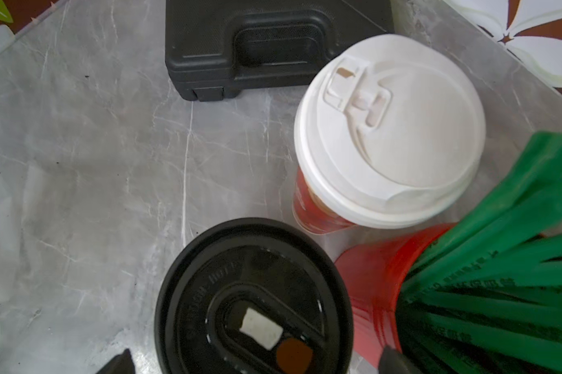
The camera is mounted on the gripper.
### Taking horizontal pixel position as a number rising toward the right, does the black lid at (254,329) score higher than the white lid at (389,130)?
No

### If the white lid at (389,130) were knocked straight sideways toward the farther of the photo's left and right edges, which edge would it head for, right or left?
Left

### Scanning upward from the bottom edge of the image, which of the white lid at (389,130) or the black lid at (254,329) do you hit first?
The black lid

